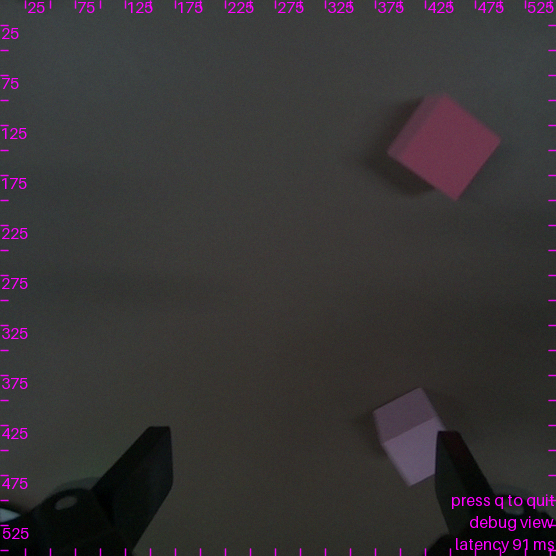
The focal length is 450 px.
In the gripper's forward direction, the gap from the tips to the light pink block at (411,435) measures 28cm.
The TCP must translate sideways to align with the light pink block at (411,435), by 9cm to the right.
